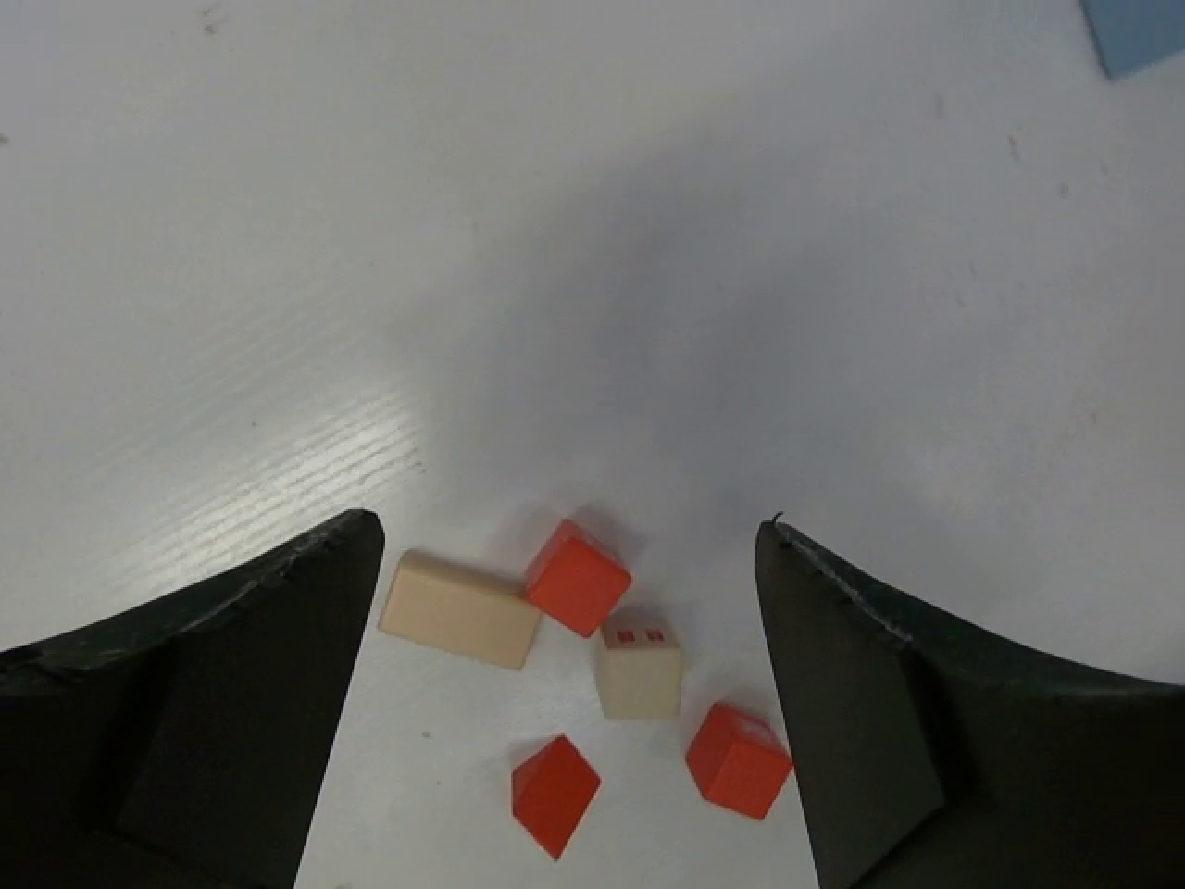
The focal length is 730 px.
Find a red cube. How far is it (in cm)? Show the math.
Position in the image: (578, 582)
Edges: (539, 552), (611, 606)
Span in pixels = sqrt((611 - 539)^2 + (606 - 552)^2) = 90 px
Real span ≈ 3.5 cm
Distance from the camera = focal length * real span / span in pixels = 730 * 3.5 / 90 = 28.4 cm
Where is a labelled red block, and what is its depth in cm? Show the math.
Position in the image: (737, 760)
Edges: (693, 739), (784, 784)
Span in pixels = sqrt((784 - 693)^2 + (784 - 739)^2) = 102 px
Real span ≈ 4.1 cm
Distance from the camera = focal length * real span / span in pixels = 730 * 4.1 / 102 = 29.3 cm
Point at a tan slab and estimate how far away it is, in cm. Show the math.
Position in the image: (447, 606)
Edges: (392, 589), (534, 634)
Span in pixels = sqrt((534 - 392)^2 + (634 - 589)^2) = 149 px
Real span ≈ 5.8 cm
Distance from the camera = focal length * real span / span in pixels = 730 * 5.8 / 149 = 28.4 cm
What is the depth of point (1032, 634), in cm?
33.0
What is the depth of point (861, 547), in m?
0.313
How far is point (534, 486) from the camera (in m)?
0.292
